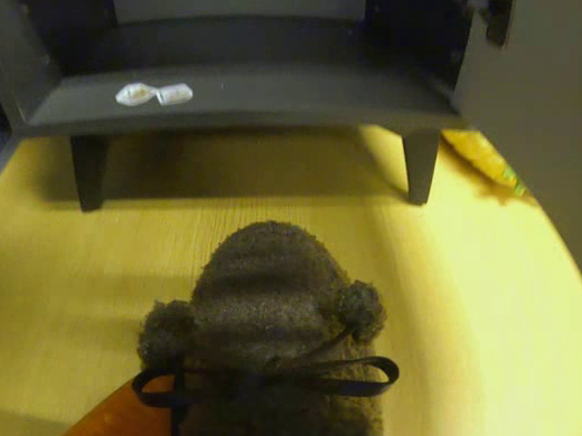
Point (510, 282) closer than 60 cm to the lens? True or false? true
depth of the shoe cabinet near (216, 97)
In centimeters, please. About 23.0 cm.
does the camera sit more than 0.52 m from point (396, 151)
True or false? false
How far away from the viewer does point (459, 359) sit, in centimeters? Point (459, 359) sits about 23.7 cm away.
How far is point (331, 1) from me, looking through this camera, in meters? 0.428 m from the camera.
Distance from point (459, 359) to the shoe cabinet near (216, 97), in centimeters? That's roughly 27.8 cm.
